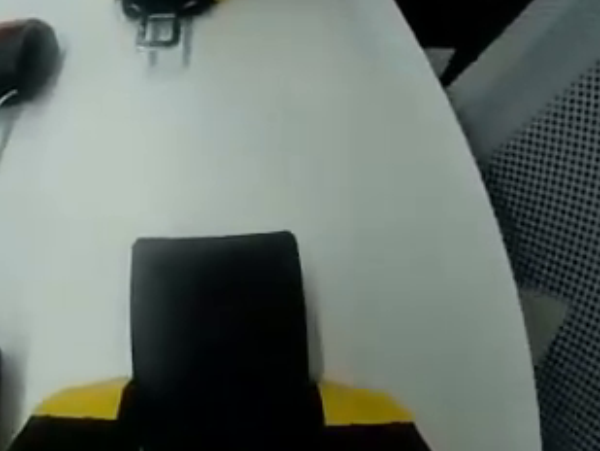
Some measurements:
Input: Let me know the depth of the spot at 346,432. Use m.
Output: 0.085 meters.
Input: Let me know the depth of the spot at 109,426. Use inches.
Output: 3.1 inches.
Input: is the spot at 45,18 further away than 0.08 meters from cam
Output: Yes.
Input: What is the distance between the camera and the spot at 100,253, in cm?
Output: 14.1 centimeters.
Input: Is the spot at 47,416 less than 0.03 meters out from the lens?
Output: No.
